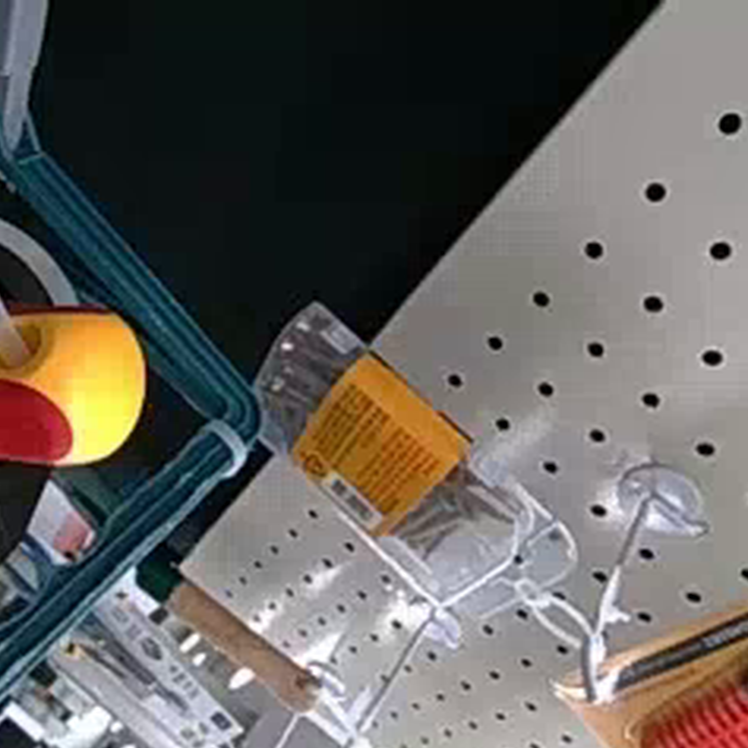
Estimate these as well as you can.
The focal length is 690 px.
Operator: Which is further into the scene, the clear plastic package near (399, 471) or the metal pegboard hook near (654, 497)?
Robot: metal pegboard hook
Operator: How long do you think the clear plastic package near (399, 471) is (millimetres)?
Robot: 96
